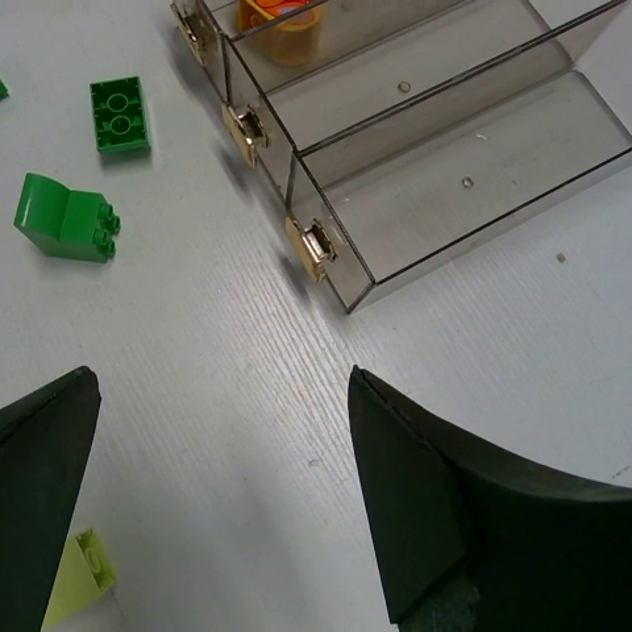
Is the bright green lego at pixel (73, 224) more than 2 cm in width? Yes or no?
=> yes
